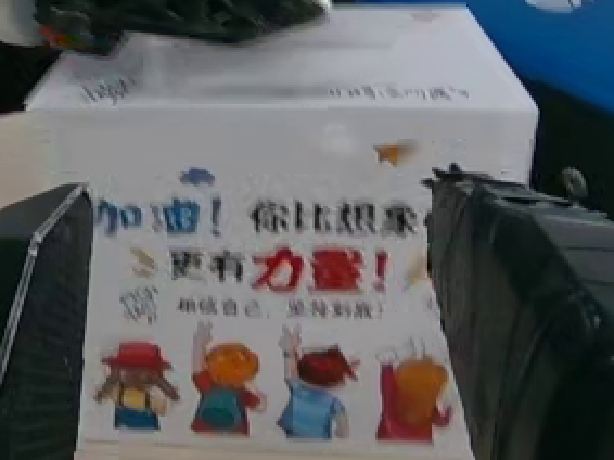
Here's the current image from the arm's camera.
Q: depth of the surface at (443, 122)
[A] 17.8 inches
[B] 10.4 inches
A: B
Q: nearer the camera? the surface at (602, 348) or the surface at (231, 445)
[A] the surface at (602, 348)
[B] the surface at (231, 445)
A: A
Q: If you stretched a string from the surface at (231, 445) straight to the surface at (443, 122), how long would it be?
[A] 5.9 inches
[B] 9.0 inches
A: A
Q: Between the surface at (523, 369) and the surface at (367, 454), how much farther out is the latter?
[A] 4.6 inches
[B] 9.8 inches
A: B
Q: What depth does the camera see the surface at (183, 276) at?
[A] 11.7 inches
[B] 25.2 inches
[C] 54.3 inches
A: A
